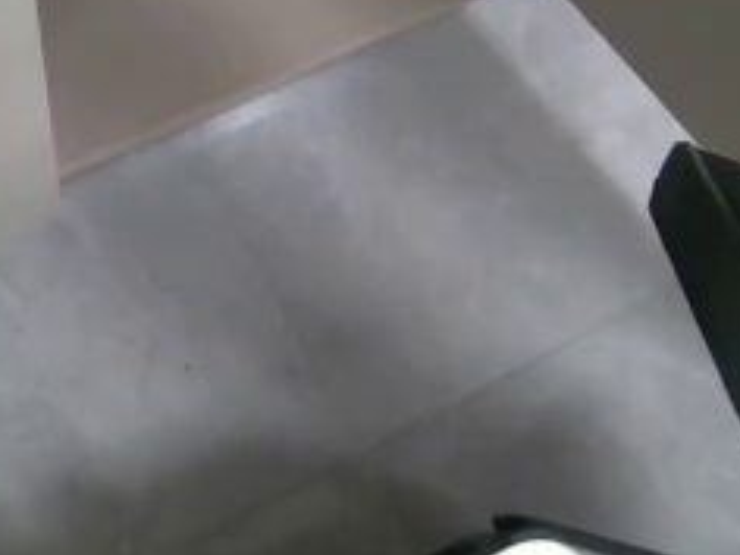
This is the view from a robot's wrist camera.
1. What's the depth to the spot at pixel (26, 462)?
664 mm
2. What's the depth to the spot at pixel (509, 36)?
836 mm
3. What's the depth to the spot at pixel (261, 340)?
728 mm
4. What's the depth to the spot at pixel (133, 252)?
714 mm
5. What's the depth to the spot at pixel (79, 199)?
710 mm
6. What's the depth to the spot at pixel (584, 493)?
775 mm
